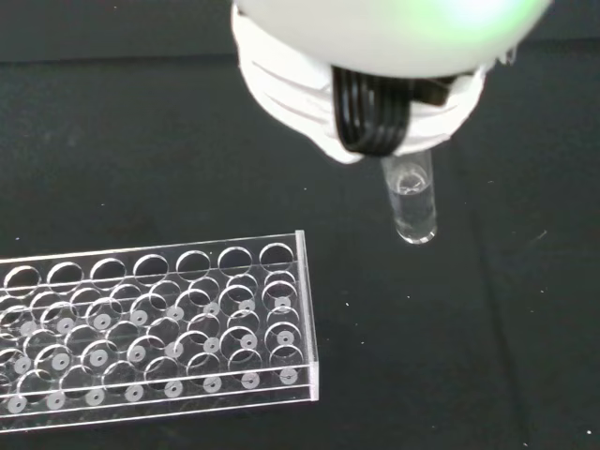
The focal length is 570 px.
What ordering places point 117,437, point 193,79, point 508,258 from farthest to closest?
point 193,79 > point 508,258 > point 117,437

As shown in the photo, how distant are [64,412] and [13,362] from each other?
5.0 centimetres

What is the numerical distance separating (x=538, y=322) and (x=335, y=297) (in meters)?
0.135

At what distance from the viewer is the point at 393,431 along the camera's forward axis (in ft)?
1.139

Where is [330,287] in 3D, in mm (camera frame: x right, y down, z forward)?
(19, 43, 397)

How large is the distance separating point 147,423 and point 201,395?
0.115 feet

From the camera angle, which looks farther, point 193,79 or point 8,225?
point 193,79

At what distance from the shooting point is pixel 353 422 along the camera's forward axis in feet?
1.148

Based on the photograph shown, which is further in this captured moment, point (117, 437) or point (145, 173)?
point (145, 173)

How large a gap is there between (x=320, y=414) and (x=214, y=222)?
15.9cm

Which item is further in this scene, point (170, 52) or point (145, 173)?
point (170, 52)

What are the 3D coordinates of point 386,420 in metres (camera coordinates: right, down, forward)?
(0.051, 0.119, 0.350)

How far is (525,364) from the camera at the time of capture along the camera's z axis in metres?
0.368

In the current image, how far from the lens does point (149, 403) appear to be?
35.6cm

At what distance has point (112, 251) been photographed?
38.1 centimetres

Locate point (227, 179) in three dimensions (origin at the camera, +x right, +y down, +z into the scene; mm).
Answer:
(-59, -36, 446)

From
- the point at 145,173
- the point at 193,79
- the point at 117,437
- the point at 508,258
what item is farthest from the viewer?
the point at 193,79

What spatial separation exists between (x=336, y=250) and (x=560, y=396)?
0.557ft

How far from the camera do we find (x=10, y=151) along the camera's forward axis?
0.462 m

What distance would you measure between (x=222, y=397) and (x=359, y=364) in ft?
0.291

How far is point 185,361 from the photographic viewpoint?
369 millimetres

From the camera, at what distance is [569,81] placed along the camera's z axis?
49.7 centimetres

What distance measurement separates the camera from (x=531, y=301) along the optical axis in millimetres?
390
